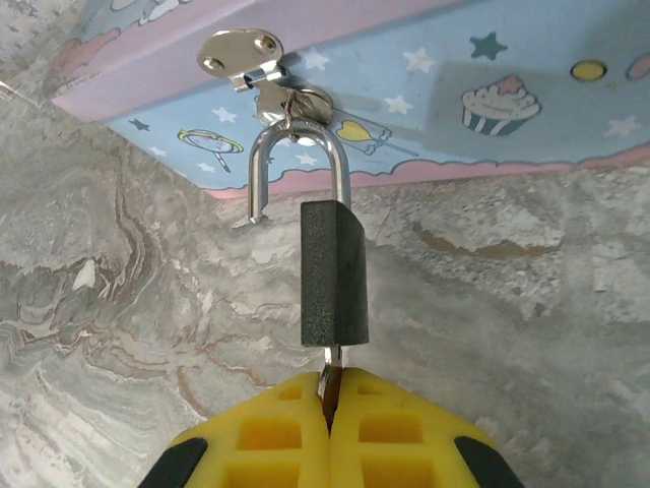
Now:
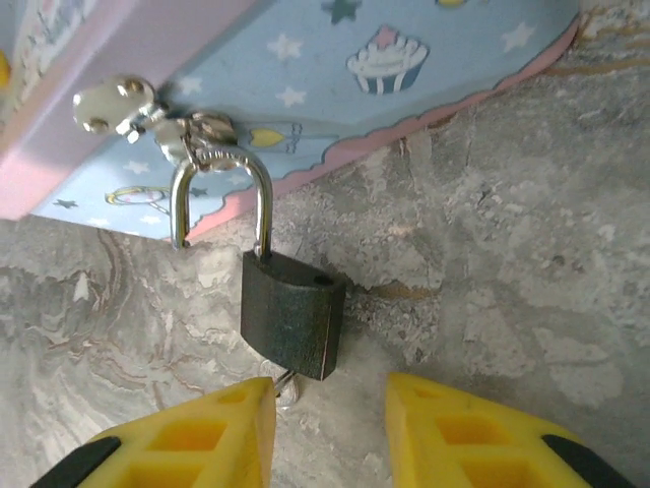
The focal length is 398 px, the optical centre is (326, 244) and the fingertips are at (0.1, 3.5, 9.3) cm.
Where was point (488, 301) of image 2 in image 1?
[617, 253]
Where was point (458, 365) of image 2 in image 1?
[588, 315]
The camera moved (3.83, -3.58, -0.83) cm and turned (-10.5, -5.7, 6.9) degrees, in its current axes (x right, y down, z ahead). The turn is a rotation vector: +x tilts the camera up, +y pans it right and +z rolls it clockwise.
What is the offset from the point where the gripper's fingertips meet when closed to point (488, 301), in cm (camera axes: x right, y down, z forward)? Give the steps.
In image 1: (617, 253)
Lens distortion: small
Without the rotation = (617, 253) rotated by (10.5, 5.7, -6.9) degrees = (685, 136)
Disparity in x = 685 - 488 = 197 px
Pixels from centre = 685 - 326 = 359 px
Depth = (focal length * move right - pixels from centre * move ahead) / disparity = (398 * 3.83 - 359 * (-0.83)) / 197 = (1524.34 - (-297.97)) / 197 = 1822.31 / 197 = 9.3 cm
Right of the camera = (x - centre x) * depth / focal length = (488 - 326) * 9.3 / 398 = 3.8 cm
Down from the camera = (y - centre y) * depth / focal length = (301 - 244) * 9.3 / 398 = 1.3 cm
Offset = (right, down, depth) - fingertips = (3.8, 1.3, 9.3) - (0.1, 3.5, 9.3) = (3.7, -2.2, 0.0) cm
Between the fingers? no
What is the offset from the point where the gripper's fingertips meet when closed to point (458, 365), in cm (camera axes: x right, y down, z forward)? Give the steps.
In image 1: (588, 315)
Lens distortion: small
Without the rotation = (588, 315) rotated by (10.5, 5.7, -6.9) degrees = (649, 208)
Disparity in x = 649 - 458 = 191 px
Pixels from centre = 649 - 326 = 323 px
Depth = (focal length * move right - pixels from centre * move ahead) / disparity = (398 * 3.83 - 323 * (-0.83)) / 191 = (1524.34 - (-268.09)) / 191 = 1792.43 / 191 = 9.4 cm
Right of the camera = (x - centre x) * depth / focal length = (458 - 326) * 9.4 / 398 = 3.1 cm
Down from the camera = (y - centre y) * depth / focal length = (365 - 244) * 9.4 / 398 = 2.9 cm
Offset = (right, down, depth) - fingertips = (3.1, 2.9, 9.4) - (0.1, 3.5, 9.3) = (3.0, -0.6, 0.1) cm
Between the fingers? maybe
